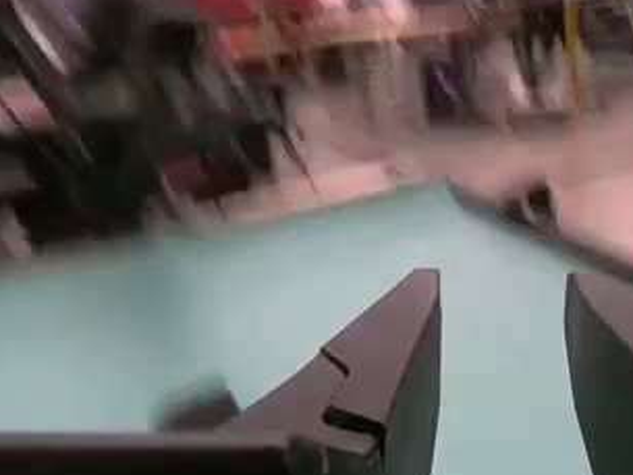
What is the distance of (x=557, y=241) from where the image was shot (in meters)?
0.653

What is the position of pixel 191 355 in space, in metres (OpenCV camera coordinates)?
(-0.096, 0.094, 0.574)

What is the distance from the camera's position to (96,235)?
0.853 m

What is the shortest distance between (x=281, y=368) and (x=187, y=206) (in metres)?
0.459

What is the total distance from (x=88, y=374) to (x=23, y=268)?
29.7 centimetres

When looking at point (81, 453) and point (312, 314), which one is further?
point (312, 314)

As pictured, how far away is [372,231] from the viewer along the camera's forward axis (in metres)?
0.773

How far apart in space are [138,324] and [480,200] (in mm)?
393

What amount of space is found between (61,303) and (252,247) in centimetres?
19.4

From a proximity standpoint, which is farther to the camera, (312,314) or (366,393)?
(312,314)

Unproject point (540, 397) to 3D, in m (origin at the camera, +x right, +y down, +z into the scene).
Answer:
(0.150, 0.108, 0.438)

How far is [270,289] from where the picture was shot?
0.667 m

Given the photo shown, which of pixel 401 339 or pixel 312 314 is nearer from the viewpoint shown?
pixel 401 339

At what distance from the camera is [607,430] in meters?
0.080

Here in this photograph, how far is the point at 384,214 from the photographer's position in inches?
32.23

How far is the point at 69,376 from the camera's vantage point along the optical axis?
57.7cm

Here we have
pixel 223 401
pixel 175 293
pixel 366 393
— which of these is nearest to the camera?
pixel 366 393

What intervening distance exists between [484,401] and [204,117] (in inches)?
12.36

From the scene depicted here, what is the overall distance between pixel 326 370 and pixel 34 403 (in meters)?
0.528

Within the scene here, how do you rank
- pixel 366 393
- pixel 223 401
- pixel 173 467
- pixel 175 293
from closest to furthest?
pixel 173 467, pixel 366 393, pixel 223 401, pixel 175 293

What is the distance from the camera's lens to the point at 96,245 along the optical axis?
854 mm

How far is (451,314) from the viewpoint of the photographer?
563 millimetres

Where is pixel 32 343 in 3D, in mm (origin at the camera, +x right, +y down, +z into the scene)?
(-241, 90, 642)
